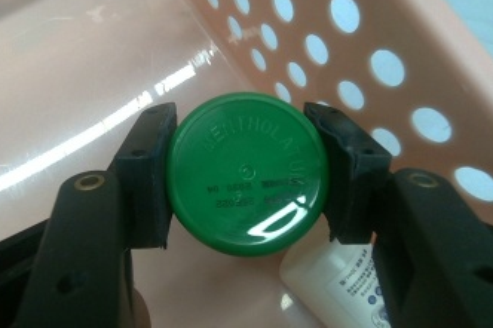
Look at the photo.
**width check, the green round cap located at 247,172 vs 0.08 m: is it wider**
No

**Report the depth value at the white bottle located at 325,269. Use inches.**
Approximately 3.9 in.

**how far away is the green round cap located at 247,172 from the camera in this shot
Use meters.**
Estimated at 0.073 m.

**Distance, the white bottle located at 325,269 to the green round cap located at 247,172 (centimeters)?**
Straight line: 4.8 cm.

